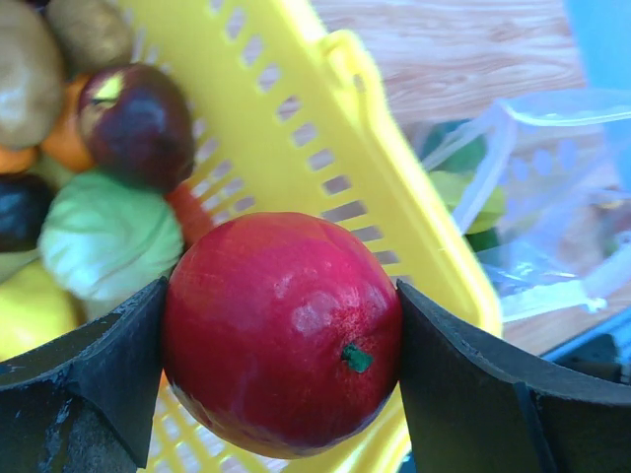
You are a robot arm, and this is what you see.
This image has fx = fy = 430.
How far is the spot at (352, 299) from where the picture was taken? A rough figure will do. -> 11 cm
Looking at this photo, what's the depth of the spot at (121, 184)? A rough figure will do. -> 28 cm
How far back from the spot at (400, 223) is the spot at (114, 32) along the optical axis? A rough figure will do. -> 6 cm
